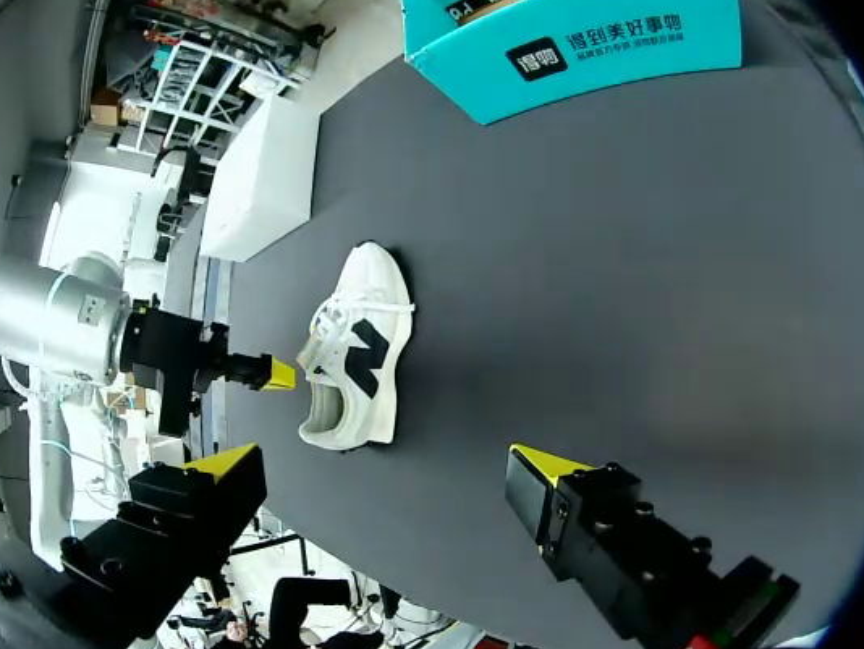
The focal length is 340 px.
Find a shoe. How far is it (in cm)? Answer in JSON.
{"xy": [360, 329], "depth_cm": 43.6}
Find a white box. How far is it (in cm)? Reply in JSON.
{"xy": [259, 199], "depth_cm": 59.1}
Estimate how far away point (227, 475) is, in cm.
8.1
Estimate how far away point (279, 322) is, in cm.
73.2
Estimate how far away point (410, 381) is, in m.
0.454
